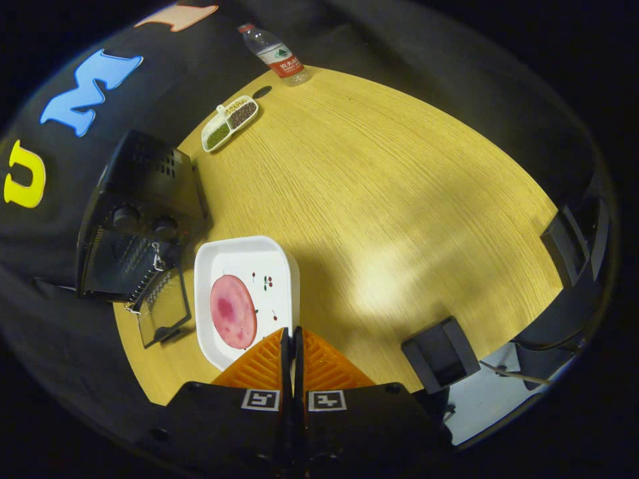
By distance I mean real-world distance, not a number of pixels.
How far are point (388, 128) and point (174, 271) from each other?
1.314 feet

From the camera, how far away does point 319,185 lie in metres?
0.225

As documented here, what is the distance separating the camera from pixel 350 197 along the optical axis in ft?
0.666

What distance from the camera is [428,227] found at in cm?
16.0

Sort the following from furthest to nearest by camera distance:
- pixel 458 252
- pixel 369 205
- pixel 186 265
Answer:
pixel 186 265 > pixel 369 205 > pixel 458 252

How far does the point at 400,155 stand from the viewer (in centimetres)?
19.4

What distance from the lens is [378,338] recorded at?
149mm

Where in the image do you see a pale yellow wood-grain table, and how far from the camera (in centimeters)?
(387,199), 18.5 centimeters

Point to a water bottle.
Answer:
(275,55)

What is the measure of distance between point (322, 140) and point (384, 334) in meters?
0.257

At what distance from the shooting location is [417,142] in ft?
0.621

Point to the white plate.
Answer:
[267,256]

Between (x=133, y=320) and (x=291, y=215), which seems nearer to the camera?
(x=291, y=215)

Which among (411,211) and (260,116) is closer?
(411,211)

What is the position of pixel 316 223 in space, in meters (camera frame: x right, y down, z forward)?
(-0.003, -0.018, 0.210)

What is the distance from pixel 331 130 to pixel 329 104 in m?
0.083

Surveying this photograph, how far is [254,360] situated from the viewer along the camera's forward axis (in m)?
0.094

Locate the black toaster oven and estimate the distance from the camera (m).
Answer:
(144,199), 0.192 m

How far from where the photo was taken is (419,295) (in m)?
0.147

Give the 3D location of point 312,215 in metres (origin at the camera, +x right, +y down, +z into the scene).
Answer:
(-0.007, -0.028, 0.215)

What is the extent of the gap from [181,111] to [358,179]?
0.602m
